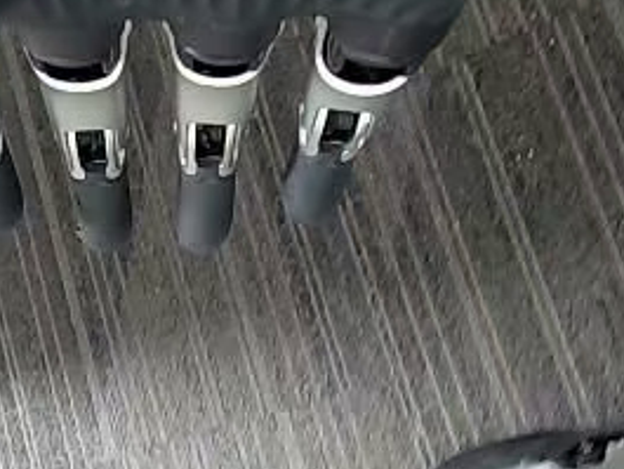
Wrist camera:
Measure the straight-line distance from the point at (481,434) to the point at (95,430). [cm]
roughly 34.0cm
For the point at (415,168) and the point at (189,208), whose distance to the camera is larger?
the point at (415,168)
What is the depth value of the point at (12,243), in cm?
roughly 72.1cm
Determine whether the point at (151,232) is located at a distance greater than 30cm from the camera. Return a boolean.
true
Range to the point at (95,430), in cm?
roughly 67.1cm
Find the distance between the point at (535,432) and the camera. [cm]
roughly 59.9cm
